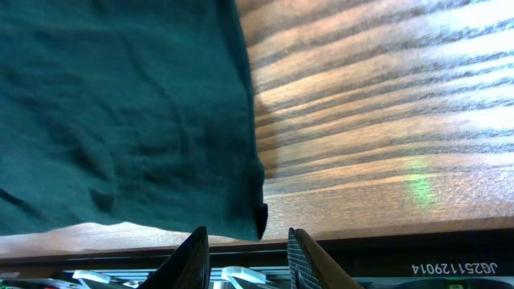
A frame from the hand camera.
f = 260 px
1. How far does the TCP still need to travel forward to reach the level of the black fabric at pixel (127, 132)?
The black fabric at pixel (127, 132) is 1.3 in ahead.
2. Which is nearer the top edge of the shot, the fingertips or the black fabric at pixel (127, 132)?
The black fabric at pixel (127, 132) is nearer the top of the shot than the fingertips.
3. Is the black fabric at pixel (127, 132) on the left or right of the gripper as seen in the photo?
Left, judging by the image.
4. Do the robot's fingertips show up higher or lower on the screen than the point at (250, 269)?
In the photo, the robot's fingertips appear higher than the point at (250, 269).
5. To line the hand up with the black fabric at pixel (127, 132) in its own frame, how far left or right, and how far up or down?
The in-plane displacement from the gripper axis to the black fabric at pixel (127, 132) amounts to 2.2 in left and 1.1 in up.
